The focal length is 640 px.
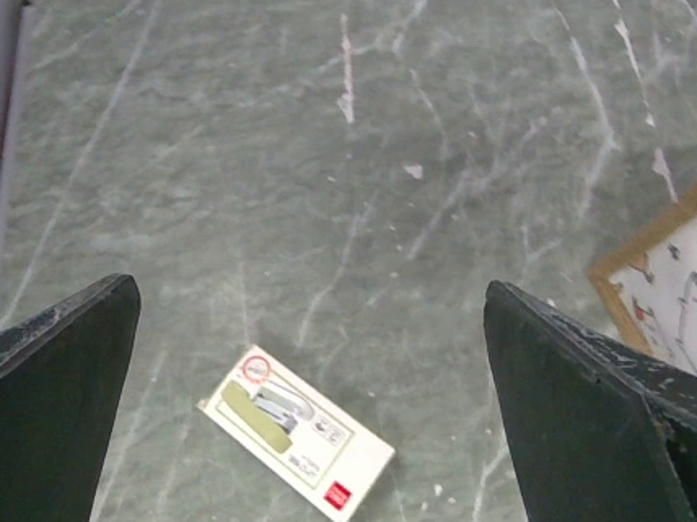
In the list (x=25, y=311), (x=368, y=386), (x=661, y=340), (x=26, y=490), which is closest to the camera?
(x=26, y=490)

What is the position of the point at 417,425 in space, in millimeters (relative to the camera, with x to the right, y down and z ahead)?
(45, 107, 428)

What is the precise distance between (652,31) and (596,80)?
0.07m

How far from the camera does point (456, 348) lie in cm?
44.1

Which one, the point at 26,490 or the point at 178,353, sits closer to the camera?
the point at 26,490

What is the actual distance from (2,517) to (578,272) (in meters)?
0.42

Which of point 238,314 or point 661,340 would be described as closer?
point 661,340

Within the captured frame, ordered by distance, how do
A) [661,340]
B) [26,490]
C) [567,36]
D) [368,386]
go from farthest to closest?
[567,36], [368,386], [661,340], [26,490]

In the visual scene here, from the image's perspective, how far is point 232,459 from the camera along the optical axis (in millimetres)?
428

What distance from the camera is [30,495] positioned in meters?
0.09

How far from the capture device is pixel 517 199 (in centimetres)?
47.0

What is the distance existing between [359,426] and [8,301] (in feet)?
0.92

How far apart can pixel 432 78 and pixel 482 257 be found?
0.15 m

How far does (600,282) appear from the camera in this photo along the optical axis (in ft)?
1.46

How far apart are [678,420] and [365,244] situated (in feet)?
1.29

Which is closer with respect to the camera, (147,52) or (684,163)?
(684,163)

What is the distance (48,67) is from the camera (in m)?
0.53

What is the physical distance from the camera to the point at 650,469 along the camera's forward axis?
0.08 metres

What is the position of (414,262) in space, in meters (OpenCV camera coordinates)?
(0.047, 0.001, 0.461)

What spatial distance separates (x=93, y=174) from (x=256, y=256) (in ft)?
0.50

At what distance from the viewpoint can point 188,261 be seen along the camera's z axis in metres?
0.47

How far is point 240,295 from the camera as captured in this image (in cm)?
46.1

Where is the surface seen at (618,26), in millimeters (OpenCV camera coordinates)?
(216, -188, 508)
